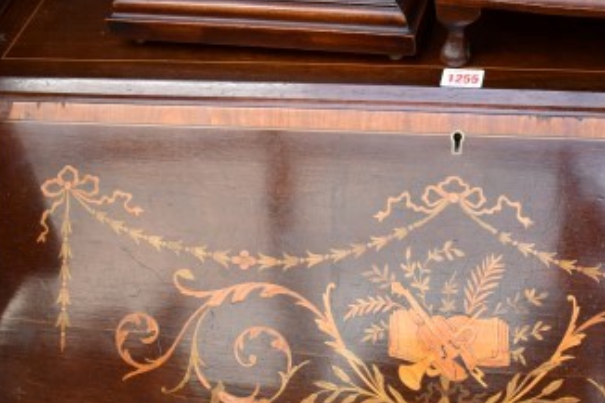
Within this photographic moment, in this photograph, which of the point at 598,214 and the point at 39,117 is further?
the point at 39,117

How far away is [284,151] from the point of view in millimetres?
1215

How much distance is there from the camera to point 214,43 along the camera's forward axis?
131 cm

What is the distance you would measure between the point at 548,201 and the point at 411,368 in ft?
0.80

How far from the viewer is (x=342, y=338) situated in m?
1.16

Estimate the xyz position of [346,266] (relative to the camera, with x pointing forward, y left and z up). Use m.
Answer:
(1.17, -0.05, -0.08)

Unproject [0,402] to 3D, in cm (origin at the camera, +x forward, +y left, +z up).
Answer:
(127, 37, -25)

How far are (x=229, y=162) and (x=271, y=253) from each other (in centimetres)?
12

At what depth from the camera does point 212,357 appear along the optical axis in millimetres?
1201

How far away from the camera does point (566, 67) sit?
1.19 meters

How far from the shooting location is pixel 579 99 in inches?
45.0

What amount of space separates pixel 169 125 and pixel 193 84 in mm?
58

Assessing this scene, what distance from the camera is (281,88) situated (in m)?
1.24

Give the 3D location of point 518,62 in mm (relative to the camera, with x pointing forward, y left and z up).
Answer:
(1206, -258, 166)

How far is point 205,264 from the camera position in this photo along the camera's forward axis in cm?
121

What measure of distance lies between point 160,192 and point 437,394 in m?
0.41

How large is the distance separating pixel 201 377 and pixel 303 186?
26cm

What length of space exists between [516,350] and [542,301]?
0.06 meters

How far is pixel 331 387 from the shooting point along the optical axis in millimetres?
1162
